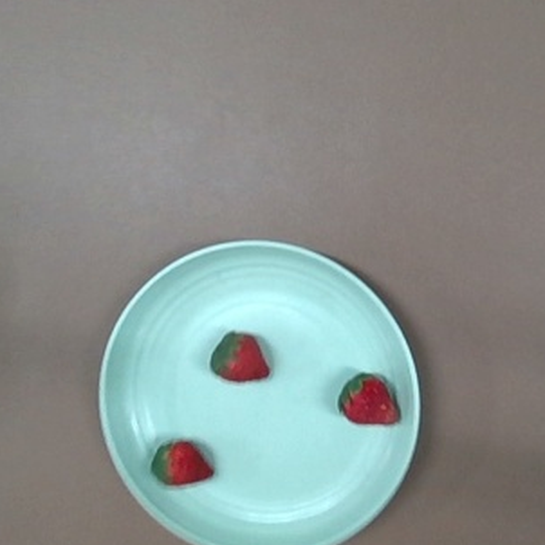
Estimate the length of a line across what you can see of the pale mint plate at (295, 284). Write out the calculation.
Real size ≈ 19.8 cm
Opposite edges: (118, 472), (400, 331)
Size in pixels = sqrt((400 - 118)^2 + (472 - 331)^2) = 315 px
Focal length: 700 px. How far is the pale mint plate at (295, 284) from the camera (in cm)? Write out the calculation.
Depth = focal length * real size / size in pixels = 700 * 19.8 / 315 = 44.0 cm
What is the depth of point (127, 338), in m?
0.434
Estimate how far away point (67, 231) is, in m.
0.449
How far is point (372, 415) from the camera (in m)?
0.411
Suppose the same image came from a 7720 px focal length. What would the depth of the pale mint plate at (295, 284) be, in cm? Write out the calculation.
Depth = focal length * real size / size in pixels = 7720 * 19.8 / 315 = 485.3 cm
